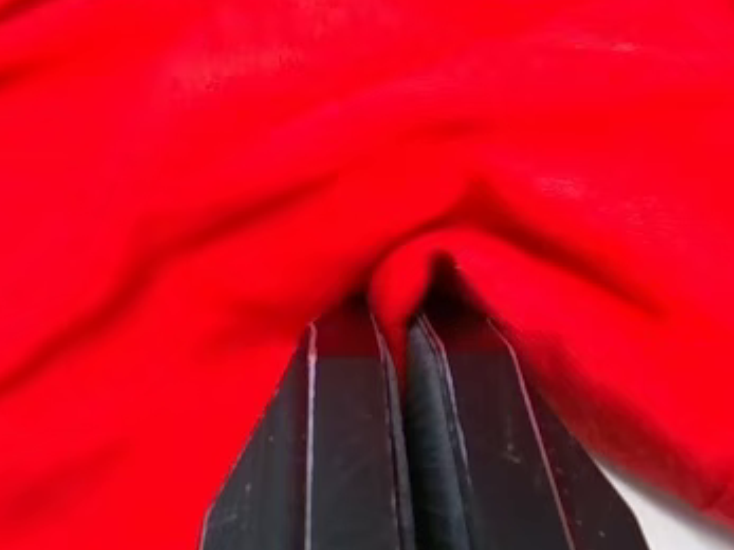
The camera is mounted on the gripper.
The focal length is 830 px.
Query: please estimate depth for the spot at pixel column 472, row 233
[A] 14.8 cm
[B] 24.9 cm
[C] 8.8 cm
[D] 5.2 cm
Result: [C]
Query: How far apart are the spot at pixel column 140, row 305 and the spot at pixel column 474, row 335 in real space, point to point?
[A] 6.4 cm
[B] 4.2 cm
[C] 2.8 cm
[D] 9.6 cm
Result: [B]
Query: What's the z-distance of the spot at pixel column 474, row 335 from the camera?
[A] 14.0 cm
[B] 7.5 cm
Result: [B]
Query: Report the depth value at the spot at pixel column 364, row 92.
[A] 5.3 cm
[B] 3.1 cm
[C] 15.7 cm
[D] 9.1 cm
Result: [D]
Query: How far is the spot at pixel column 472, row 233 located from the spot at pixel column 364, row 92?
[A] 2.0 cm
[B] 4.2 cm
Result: [A]
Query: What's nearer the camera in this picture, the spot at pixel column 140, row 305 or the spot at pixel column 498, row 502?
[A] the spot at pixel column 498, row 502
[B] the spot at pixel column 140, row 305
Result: [A]
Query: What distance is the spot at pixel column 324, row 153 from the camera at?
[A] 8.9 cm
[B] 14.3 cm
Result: [A]
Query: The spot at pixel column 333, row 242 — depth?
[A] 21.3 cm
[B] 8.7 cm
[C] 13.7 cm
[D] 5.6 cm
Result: [B]
